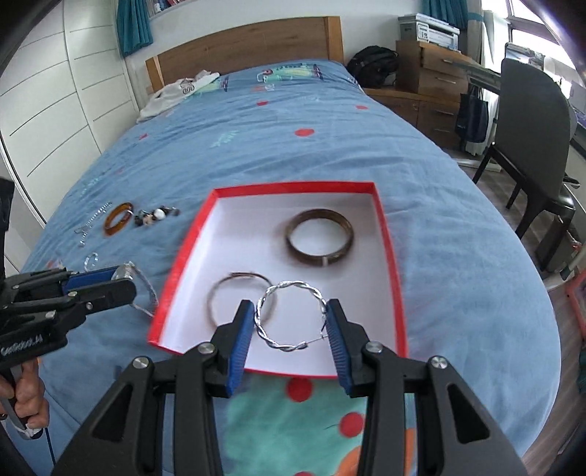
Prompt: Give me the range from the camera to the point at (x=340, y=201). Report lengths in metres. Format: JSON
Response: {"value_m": 0.264}

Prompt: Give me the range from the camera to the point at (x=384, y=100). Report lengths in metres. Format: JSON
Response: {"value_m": 1.173}

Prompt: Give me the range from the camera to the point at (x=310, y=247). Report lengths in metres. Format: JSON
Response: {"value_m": 0.241}

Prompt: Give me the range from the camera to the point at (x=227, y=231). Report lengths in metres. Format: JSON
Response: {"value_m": 0.276}

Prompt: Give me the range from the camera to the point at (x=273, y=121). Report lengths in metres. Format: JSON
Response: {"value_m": 0.536}

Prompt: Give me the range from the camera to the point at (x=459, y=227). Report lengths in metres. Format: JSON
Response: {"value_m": 0.226}

